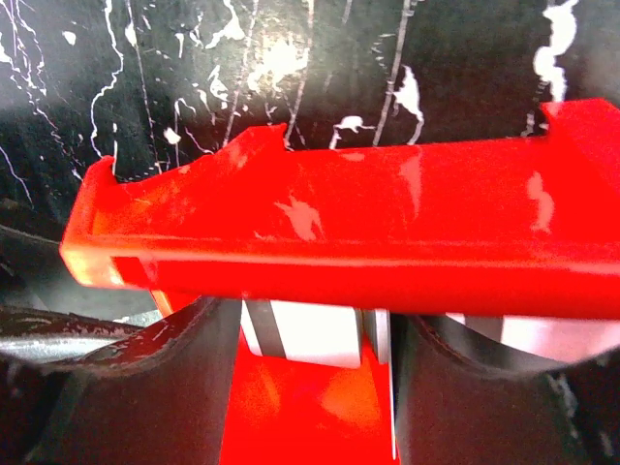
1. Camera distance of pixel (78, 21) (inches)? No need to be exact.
About 5 inches from the camera.
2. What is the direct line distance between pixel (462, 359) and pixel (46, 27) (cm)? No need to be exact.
Close to 17 centimeters.
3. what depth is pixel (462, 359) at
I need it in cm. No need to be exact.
Depth: 7 centimeters.
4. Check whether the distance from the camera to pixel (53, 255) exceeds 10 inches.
No
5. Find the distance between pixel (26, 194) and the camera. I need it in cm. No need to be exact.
About 19 centimeters from the camera.
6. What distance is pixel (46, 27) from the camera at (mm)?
The camera is 138 millimeters from pixel (46, 27).
